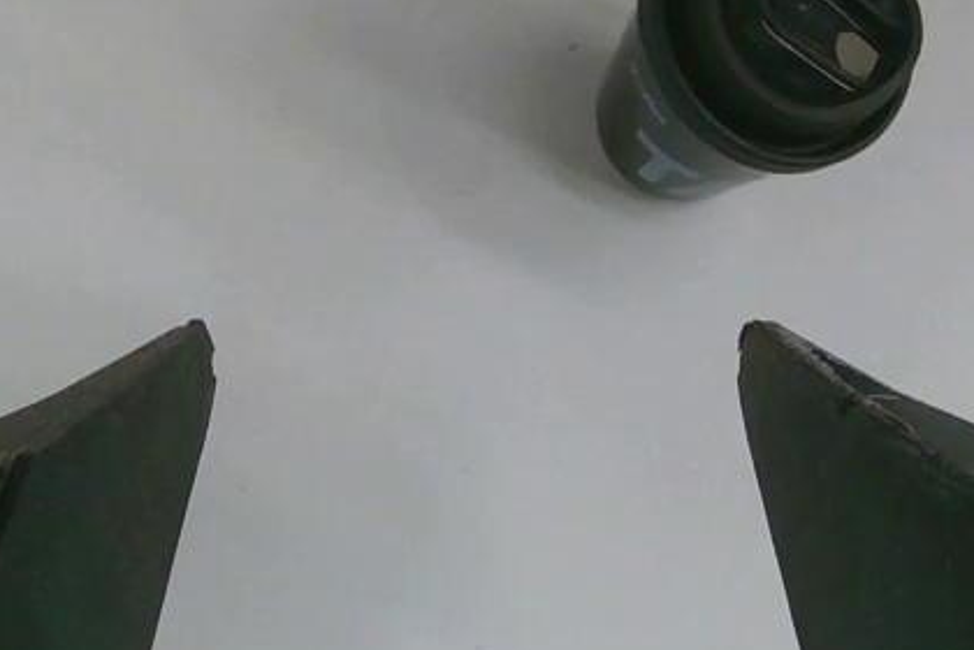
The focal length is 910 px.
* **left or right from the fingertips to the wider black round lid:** right
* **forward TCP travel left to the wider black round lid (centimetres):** 13.2
